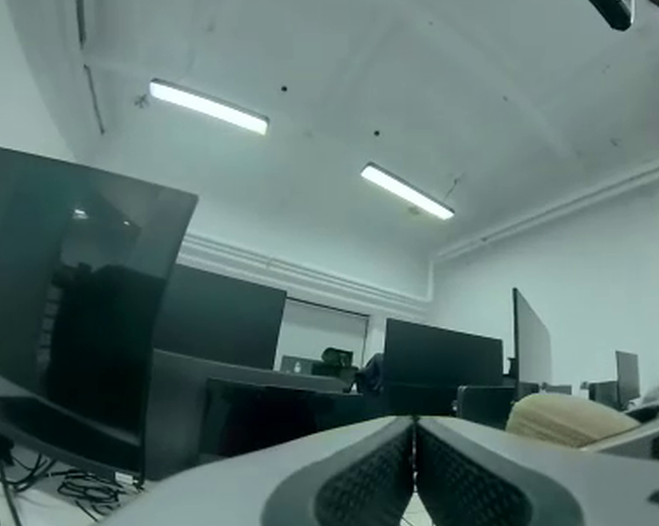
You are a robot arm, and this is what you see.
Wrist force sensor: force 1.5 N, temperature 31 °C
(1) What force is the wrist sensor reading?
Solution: 1.5 N
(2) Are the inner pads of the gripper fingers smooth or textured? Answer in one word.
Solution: Textured
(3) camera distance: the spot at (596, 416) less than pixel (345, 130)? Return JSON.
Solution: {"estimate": true}
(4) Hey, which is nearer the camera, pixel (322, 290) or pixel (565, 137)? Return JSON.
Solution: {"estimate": "pixel (565, 137)"}
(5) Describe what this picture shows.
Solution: A low view from behind a gripper shows a room with several dark monitors, white walls and lights on the ceiling.
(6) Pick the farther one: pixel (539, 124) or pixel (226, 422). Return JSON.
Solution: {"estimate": "pixel (539, 124)"}
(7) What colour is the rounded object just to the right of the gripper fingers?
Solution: It is tan.
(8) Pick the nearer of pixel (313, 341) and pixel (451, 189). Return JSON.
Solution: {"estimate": "pixel (451, 189)"}
